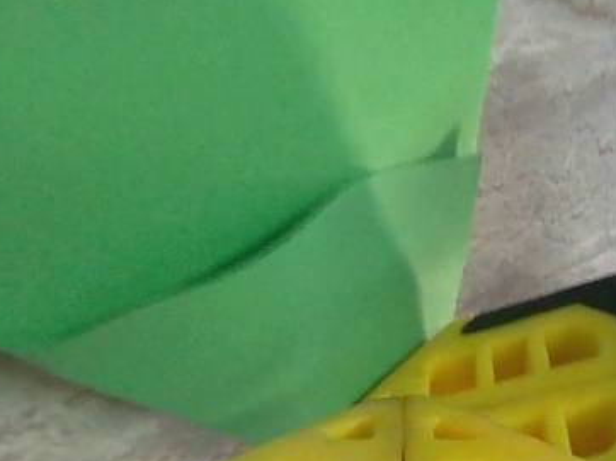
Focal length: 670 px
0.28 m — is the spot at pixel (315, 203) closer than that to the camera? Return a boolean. True
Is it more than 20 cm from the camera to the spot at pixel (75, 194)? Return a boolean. False
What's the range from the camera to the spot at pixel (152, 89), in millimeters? 84 mm
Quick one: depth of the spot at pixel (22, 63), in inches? 3 in
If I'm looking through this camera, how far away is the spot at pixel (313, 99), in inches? 4 in
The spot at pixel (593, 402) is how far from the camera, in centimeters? 11 cm
